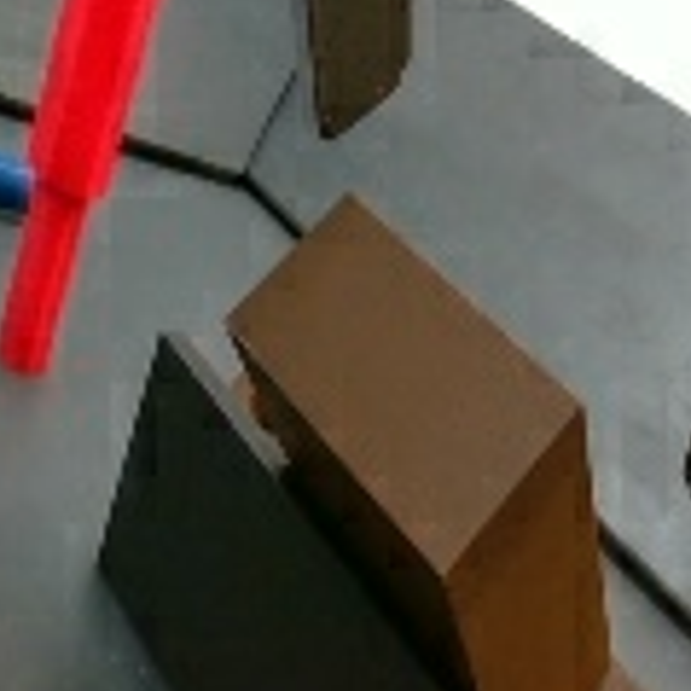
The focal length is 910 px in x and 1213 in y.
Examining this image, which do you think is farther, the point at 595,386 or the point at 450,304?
the point at 595,386

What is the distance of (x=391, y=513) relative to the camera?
136mm

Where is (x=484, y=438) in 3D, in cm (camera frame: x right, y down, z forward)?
(2.1, 1.1, 13.7)

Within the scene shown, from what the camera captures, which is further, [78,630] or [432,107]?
[432,107]

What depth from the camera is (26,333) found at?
28.2 centimetres

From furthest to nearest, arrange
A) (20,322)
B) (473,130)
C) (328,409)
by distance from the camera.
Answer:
(473,130), (20,322), (328,409)

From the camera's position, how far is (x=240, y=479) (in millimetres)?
193

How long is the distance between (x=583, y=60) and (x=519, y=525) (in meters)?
0.45

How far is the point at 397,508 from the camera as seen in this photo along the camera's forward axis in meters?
0.14

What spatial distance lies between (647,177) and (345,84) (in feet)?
1.21

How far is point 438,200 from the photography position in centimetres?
51.8

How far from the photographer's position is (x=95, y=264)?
377mm

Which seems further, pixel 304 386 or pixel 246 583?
pixel 246 583

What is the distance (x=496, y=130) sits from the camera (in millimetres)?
536

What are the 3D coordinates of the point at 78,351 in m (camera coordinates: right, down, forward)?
(-0.087, 0.002, 0.313)

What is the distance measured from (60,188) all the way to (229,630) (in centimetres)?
12.2

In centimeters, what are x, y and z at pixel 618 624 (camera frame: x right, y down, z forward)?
(10.5, 8.0, 33.6)

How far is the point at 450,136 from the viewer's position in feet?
1.79

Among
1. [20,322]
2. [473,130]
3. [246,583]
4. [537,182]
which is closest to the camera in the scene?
[246,583]

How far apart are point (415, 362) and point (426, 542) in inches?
1.01

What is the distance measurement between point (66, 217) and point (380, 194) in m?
0.28

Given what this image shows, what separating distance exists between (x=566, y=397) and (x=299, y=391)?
0.146 ft

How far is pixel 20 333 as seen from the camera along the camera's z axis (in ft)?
0.93
